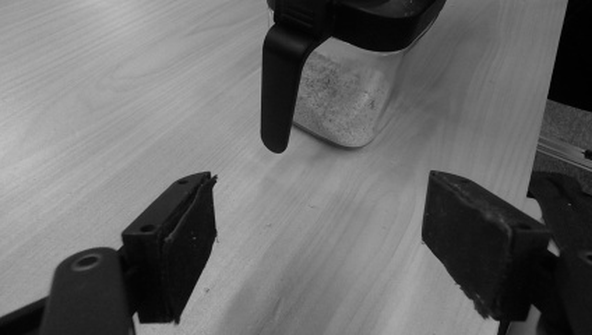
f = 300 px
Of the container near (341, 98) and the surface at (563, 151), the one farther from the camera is the surface at (563, 151).
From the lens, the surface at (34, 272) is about 5.1 in away.
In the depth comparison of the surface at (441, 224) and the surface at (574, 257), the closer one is the surface at (574, 257).
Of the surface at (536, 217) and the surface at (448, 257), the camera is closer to the surface at (448, 257).
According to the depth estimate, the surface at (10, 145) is 6.6 in from the camera.
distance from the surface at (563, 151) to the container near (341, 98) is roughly 48.2 in
